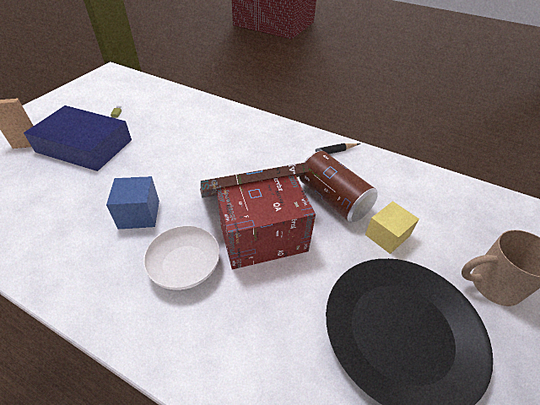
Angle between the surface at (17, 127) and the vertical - 0 degrees
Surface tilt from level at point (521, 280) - 89 degrees
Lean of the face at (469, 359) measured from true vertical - 67 degrees
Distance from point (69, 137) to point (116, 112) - 15.0 centimetres
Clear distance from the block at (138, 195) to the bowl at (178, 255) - 4.1 centimetres
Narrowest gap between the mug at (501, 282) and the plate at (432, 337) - 1.7 centimetres
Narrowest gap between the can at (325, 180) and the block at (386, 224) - 2.2 centimetres
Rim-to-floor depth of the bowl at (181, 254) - 2.5 centimetres
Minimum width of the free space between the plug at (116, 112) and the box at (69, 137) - 5.0 centimetres
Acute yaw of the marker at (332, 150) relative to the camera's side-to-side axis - 19 degrees
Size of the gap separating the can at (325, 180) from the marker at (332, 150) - 4.8 centimetres
